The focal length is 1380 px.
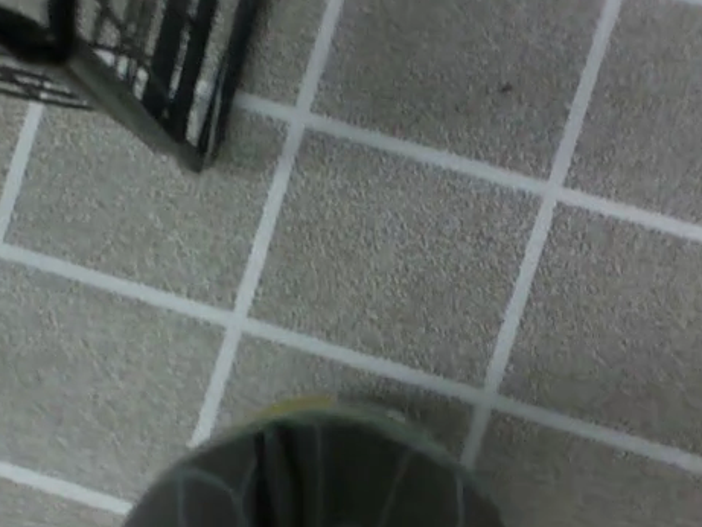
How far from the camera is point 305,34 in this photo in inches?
10.35

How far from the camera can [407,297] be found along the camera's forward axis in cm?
25.9

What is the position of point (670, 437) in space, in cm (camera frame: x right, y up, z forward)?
(5.9, -3.2, 25.8)

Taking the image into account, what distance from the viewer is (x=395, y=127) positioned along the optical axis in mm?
262

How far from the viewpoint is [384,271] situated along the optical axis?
26.0 cm

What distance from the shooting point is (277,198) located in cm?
26.0

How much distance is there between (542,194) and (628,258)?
20mm

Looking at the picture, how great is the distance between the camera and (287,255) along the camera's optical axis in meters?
0.260

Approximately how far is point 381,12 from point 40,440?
103mm

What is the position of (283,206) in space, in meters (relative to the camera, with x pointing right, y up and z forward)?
(-0.013, 0.011, 0.260)

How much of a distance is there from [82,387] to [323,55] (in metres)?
0.077

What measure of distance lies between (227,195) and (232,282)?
0.054 feet

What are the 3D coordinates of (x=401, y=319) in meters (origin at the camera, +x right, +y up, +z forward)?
(0.009, -0.010, 0.259)

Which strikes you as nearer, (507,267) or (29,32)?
(29,32)

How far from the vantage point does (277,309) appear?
0.849 ft

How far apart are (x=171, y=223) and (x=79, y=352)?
3.0 centimetres

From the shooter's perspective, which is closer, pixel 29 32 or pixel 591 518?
pixel 29 32

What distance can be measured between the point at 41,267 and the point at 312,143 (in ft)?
0.185

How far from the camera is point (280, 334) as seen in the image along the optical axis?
0.848ft

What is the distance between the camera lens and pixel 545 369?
0.259m

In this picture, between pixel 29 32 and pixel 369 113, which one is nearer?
pixel 29 32
